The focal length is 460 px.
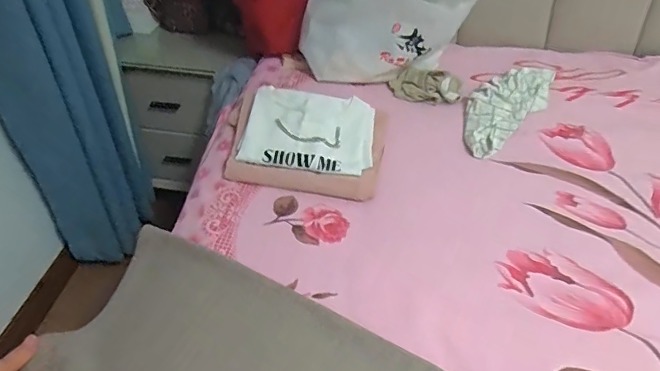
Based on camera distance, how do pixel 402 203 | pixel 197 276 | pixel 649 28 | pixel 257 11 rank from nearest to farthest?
pixel 197 276, pixel 402 203, pixel 257 11, pixel 649 28

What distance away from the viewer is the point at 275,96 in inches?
33.74

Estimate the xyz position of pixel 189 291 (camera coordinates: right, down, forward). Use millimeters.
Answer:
(-183, 139, 606)

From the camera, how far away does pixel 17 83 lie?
2.798ft

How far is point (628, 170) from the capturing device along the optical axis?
83.9cm

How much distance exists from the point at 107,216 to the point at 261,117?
2.013ft

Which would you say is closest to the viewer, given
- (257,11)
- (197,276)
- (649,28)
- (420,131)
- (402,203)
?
(197,276)

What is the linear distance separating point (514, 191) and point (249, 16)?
64.8cm

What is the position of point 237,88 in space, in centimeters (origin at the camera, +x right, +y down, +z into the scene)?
(-19.7, -20.7, 98.9)

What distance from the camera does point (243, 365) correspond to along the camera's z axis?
56.1 cm

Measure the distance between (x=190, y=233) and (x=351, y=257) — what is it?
0.821 feet

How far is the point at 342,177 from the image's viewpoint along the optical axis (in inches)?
30.63

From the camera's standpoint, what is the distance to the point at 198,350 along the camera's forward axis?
565 mm

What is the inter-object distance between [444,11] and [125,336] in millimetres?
762

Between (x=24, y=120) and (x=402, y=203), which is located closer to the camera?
(x=402, y=203)

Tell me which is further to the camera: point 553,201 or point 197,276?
point 553,201

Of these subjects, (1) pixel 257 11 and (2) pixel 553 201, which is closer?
(2) pixel 553 201

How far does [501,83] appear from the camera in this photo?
0.986m

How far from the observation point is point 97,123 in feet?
3.389

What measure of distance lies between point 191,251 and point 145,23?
706mm

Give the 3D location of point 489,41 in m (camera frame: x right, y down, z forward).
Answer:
(0.380, -0.343, 1.106)

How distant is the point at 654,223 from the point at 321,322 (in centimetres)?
56.8

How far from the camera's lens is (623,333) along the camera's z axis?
0.612 metres
